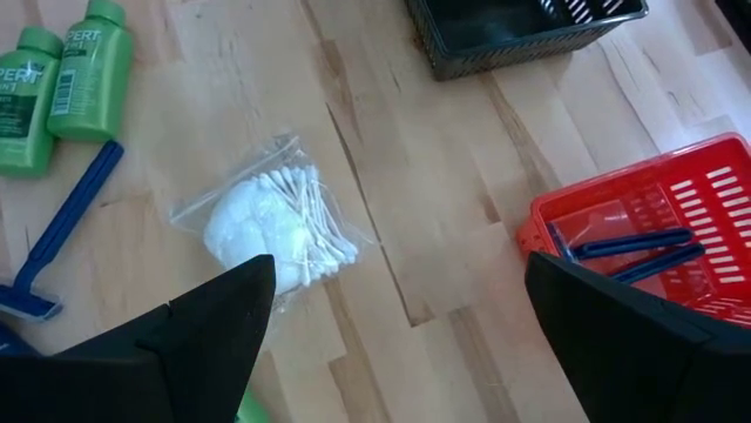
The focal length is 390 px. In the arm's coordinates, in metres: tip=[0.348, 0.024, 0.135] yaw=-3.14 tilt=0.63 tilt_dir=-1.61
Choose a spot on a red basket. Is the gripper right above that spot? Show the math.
Red basket: at (657, 246)
Spot straight below the gripper: (383, 299)
Gap right in the picture ≈ 0.191 m
Gap up in the picture ≈ 0.037 m
Picture right, in the arm's axes = (cos(yaw), sin(yaw)) = (cos(-3.14), sin(-3.14)) = (-1.000, -0.002)
Picture up, in the arm's axes = (-sin(yaw), cos(yaw)) = (0.002, -1.000)
Move = gap right × picture right + gap up × picture up = 0.191 × (-1.000, -0.002) + 0.037 × (0.002, -1.000) = (-0.191, -0.037) m
Target = tip + move = (0.348, 0.024) + (-0.191, -0.037) = (0.157, -0.013) m
Length of the move = √((-0.191)² + (-0.037)²) = 0.195 m
Lined up (within 0.02 m)? 0.195 ≥ 0.02, so no
